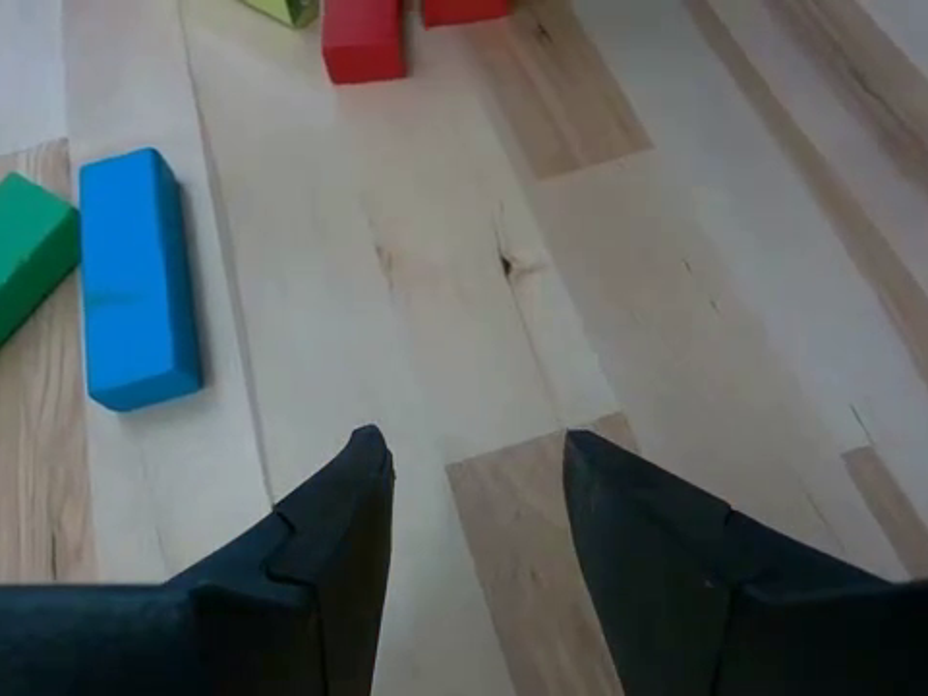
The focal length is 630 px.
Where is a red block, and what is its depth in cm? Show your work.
Pixel: (364, 57)
Endpoints: (324, 43), (401, 37)
Apparent size = √((401 − 324)² + (43 − 37)²) = 77 px
Real size ≈ 2.5 cm
Depth = focal length × real size / apparent size = 630 × 2.5 / 77 = 20.5 cm
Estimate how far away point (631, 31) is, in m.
0.208
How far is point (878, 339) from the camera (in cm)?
15.7
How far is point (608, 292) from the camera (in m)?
0.169
